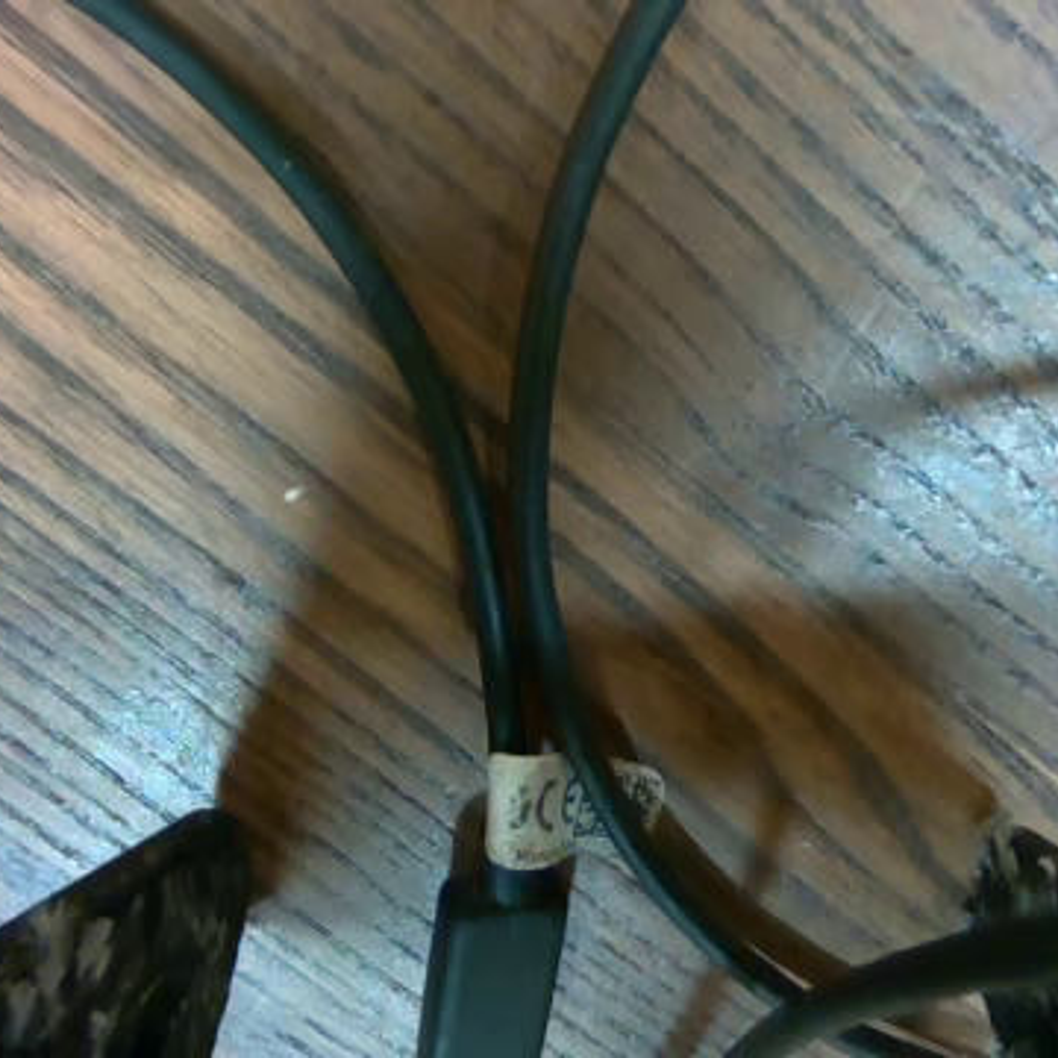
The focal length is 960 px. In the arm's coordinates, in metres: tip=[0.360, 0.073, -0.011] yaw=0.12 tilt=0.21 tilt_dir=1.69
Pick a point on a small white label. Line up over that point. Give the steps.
Small white label: at (539, 821)
Going straight down, the gripper lands at: (607, 868)
Gap right in the image ~ -0.007 m
Gap up in the image ~ 0.009 m
Image right, in the arm's axes = (cos(yaw), sin(yaw)) = (cos(0.12), sin(0.12)) = (0.993, 0.120)
Image up, in the arm's axes = (-sin(yaw), cos(yaw)) = (-0.120, 0.993)
Move = gap right * image right + gap up * image up = -0.007 * (0.993, 0.120) + 0.009 * (-0.120, 0.993) = (-0.008, 0.008) m
Goal = tip + move = (0.360, 0.073) + (-0.008, 0.008) = (0.352, 0.081) m
Distance to move = sqrt((-0.008)**2 + 0.008**2) = 0.011 m
Lined up to begin with (within 0.02 m)? 0.011 < 0.02, so yes
